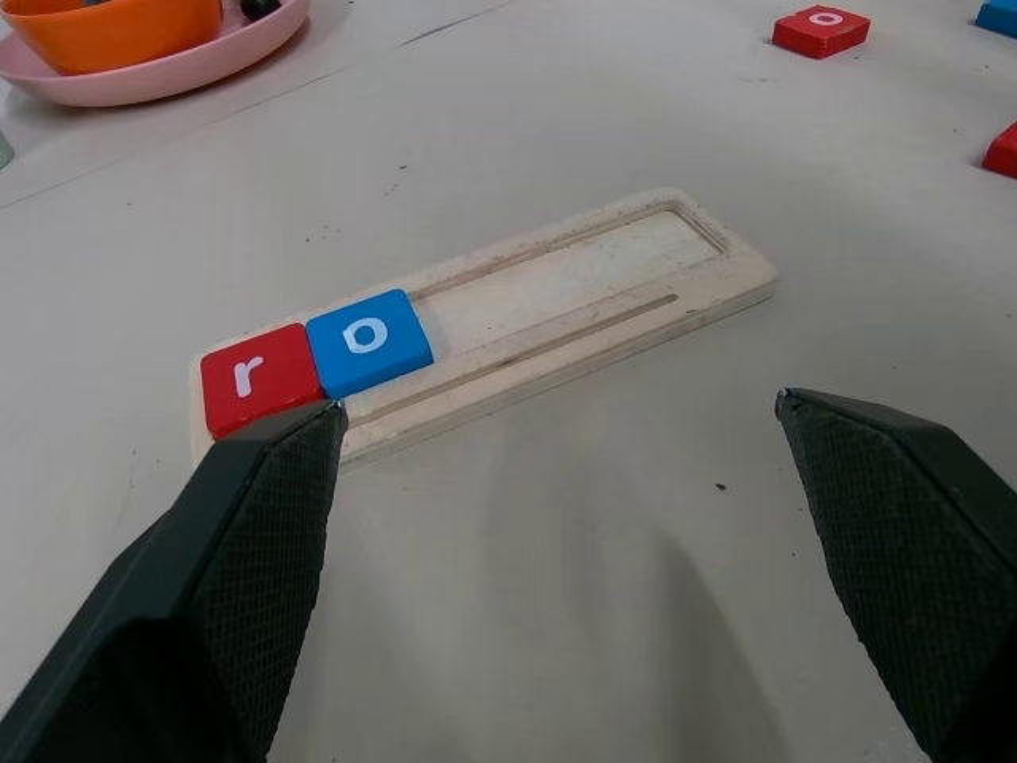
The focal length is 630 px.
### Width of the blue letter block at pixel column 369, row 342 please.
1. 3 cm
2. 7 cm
1. 3 cm

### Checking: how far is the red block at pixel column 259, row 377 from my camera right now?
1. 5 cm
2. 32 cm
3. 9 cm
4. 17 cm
4. 17 cm

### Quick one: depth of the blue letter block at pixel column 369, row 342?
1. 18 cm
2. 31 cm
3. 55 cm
1. 18 cm

